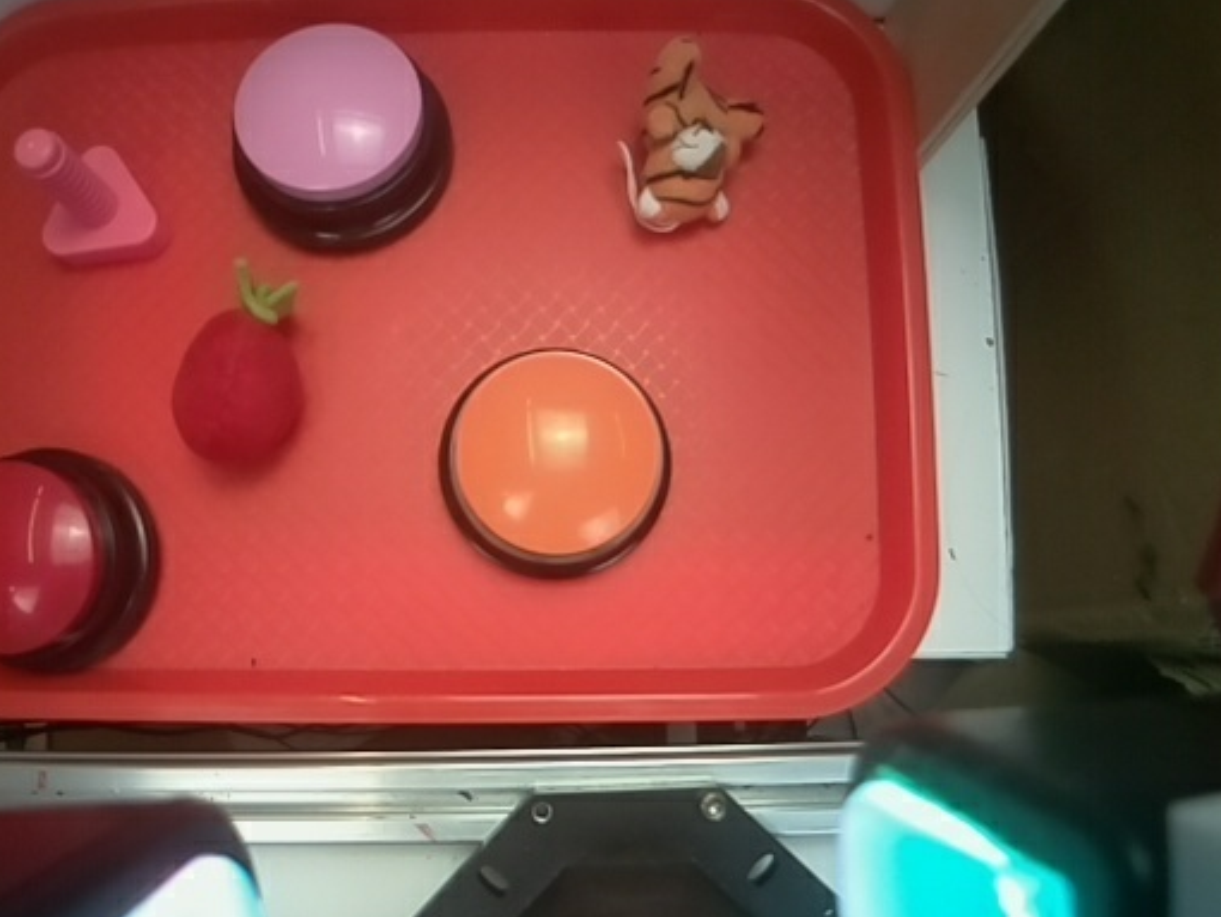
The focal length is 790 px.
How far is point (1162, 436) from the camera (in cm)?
29.4
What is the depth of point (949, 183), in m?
0.327
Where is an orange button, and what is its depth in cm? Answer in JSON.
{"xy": [554, 458], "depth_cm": 27.5}
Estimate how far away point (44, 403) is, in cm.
30.3
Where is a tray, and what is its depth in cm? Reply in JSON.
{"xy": [839, 338], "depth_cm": 31.9}
